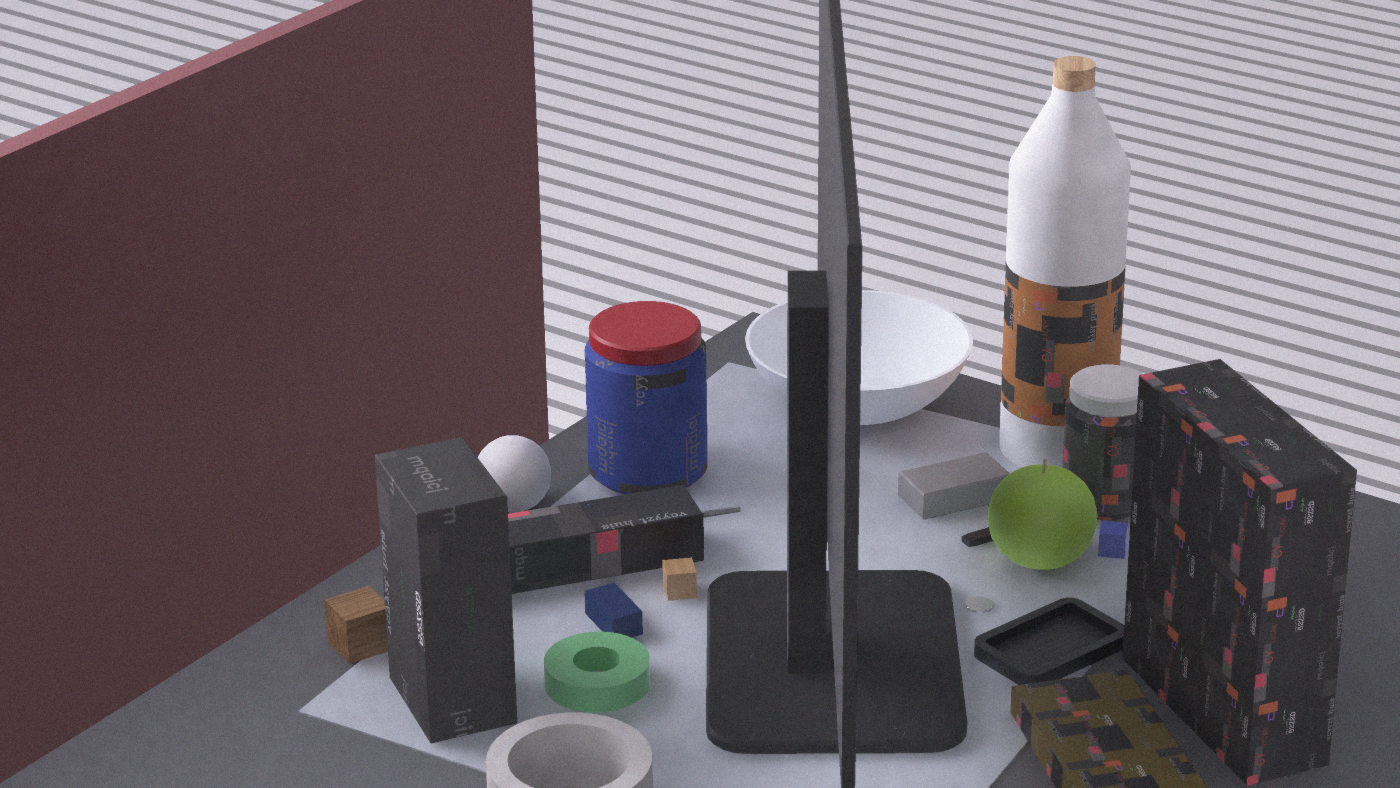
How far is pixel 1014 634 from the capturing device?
7.004 feet

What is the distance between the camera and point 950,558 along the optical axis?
2.237 m

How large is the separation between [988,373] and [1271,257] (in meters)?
0.565

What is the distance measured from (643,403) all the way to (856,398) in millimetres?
593

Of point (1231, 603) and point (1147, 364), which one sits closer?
point (1231, 603)

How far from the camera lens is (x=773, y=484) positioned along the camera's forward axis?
233.7cm

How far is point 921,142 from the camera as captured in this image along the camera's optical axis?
4.890 meters

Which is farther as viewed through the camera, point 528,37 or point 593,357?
point 528,37

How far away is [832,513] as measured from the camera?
1958 mm

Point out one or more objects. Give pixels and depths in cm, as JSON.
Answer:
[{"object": "box", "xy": [1237, 568], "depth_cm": 193.9}, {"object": "bottle", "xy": [1061, 262], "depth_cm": 226.8}]

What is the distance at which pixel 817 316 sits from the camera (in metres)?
1.963

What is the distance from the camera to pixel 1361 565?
7.296 feet

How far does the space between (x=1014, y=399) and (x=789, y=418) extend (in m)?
0.387

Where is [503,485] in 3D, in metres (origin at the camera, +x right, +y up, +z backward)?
(-0.143, -0.066, -2.270)

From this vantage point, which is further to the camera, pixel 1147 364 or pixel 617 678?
pixel 1147 364

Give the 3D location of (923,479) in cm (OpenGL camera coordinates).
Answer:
(16.4, -6.3, -229.6)

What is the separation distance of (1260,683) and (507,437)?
2.019 ft

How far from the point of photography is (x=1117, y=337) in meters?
2.320
